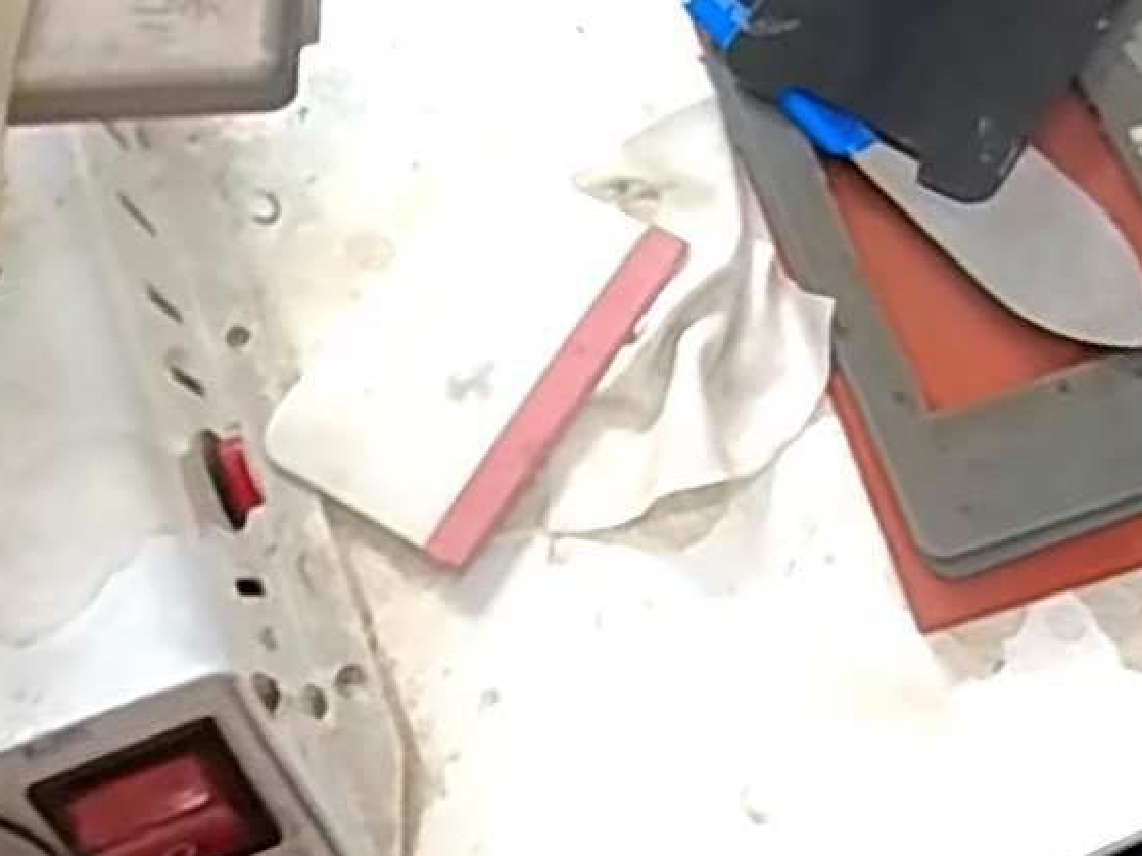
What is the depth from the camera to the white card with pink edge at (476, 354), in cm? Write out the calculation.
Opposite edges: (585, 191), (354, 515)
True size across the line of sight ≈ 7.9 cm
Apparent size = √((585 - 354)² + (515 - 191)²) = 398 px
Focal length ≈ 1570 px
Distance from the camera = focal length × true size / apparent size = 1570 × 7.9 / 398 = 31.2 cm
